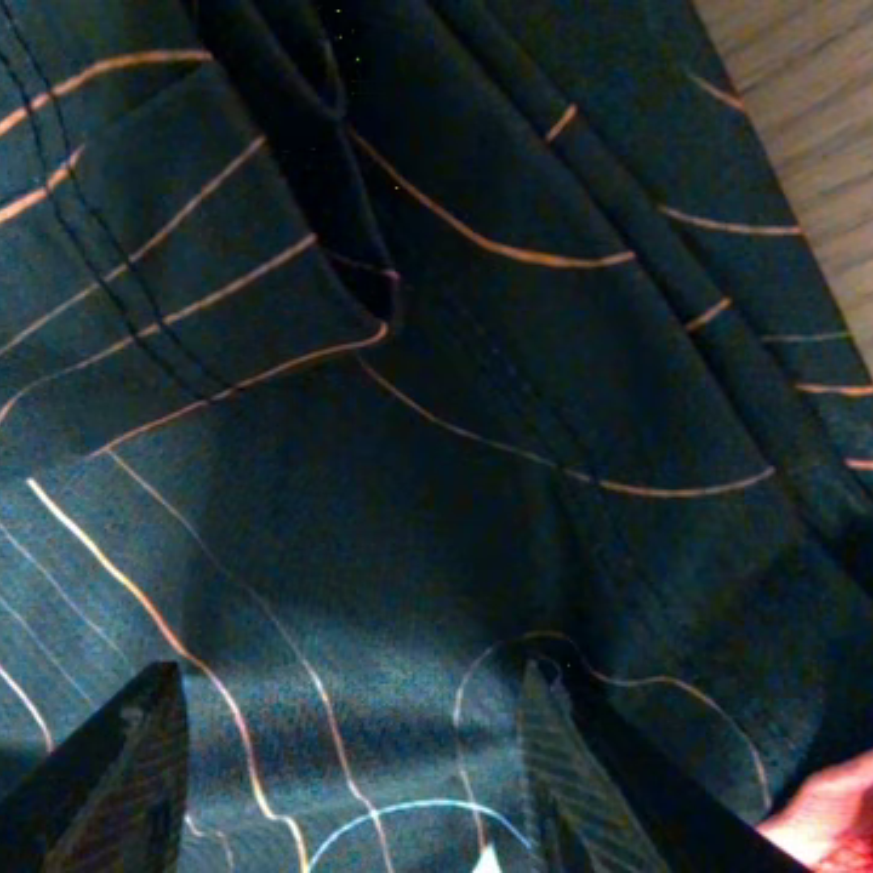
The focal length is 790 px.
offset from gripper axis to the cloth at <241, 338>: left: 1.2cm and up: 4.4cm
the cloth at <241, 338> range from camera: 8.9cm
